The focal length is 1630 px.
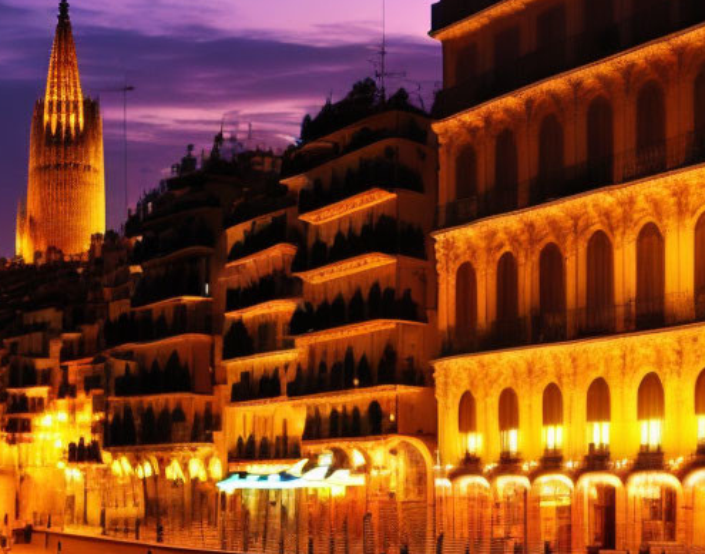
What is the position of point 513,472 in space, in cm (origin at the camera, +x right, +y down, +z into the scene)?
(539, 654, 5461)

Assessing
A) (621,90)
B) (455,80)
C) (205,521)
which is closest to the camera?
(621,90)

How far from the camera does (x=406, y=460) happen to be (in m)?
65.5

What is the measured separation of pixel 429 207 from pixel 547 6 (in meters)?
14.4

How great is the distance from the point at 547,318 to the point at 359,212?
17.4 metres

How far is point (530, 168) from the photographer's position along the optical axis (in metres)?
56.2

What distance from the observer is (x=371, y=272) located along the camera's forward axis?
68.7 metres

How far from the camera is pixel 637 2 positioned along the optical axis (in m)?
52.2

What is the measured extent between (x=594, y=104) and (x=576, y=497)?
12755mm

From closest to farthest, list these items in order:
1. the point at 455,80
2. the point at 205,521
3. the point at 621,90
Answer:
1. the point at 621,90
2. the point at 455,80
3. the point at 205,521

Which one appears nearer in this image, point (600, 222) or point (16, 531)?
point (600, 222)

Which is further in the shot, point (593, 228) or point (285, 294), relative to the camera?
point (285, 294)

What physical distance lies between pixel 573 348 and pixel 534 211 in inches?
200

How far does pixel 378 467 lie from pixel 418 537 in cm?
952

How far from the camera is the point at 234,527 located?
6705 centimetres

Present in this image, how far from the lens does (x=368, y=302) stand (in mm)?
67420

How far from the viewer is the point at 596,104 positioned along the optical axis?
5354 centimetres

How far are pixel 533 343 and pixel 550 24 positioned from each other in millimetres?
10972

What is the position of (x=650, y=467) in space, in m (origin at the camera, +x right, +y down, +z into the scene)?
(8.91, 5.72, 49.05)

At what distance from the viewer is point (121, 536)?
70221 millimetres

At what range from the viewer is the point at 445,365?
5872 cm

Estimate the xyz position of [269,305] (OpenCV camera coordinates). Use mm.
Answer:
(-4018, 1386, 79018)

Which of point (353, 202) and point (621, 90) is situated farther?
point (353, 202)
